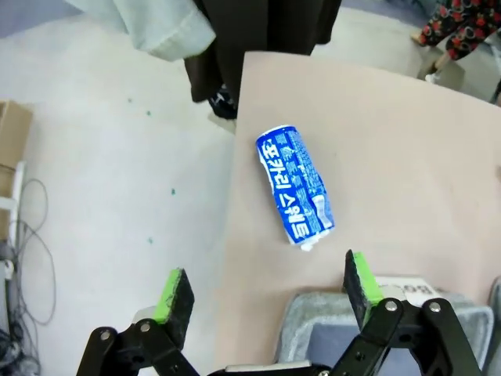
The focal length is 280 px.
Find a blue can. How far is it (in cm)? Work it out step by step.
Location: (297, 187)
Endpoints: (275, 128), (316, 240)
Span in pixels = √((316 − 275)² + (240 − 128)²) = 119 px
True span ≈ 13.0 cm
Depth = focal length × true span / span in pixels = 280 × 13.0 / 119 = 30.6 cm
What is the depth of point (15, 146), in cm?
121.5
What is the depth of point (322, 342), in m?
0.31
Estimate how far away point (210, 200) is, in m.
1.20
